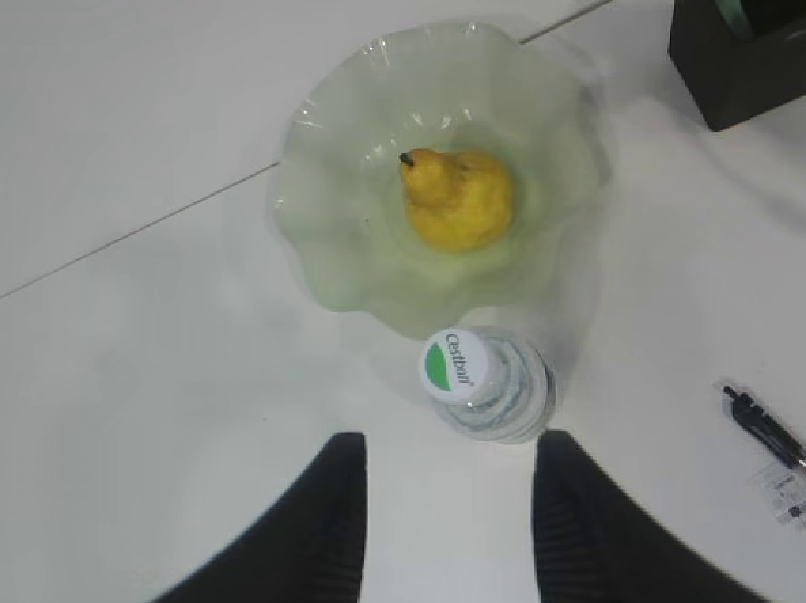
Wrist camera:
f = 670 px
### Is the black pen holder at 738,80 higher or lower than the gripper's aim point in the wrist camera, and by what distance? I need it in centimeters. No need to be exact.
5 cm up

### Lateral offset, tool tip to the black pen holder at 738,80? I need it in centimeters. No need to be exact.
17 cm right

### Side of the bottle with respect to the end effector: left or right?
right

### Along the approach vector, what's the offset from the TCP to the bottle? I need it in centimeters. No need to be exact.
14 cm

